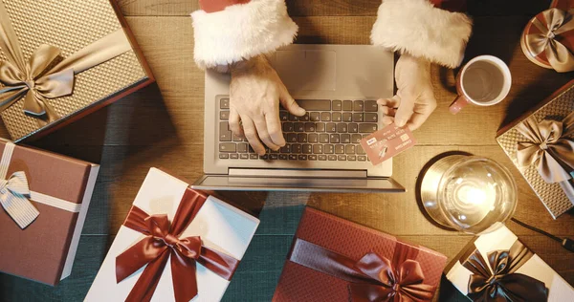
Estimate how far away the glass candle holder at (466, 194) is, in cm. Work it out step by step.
Endpoints: (416, 194), (517, 194)
Physical size ≈ 23.5 cm
Size in pixels = 517 - 416 = 101 px
Focal length ≈ 330 px
Distance = focal length · physical size / size in pixels = 330 · 23.5 / 101 = 76.8 cm
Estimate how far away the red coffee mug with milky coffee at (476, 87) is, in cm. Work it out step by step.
Endpoints: (456, 84), (511, 84)
Physical size ≈ 12.7 cm
Size in pixels = 511 - 456 = 55 px
Distance = focal length · physical size / size in pixels = 330 · 12.7 / 55 = 76.2 cm
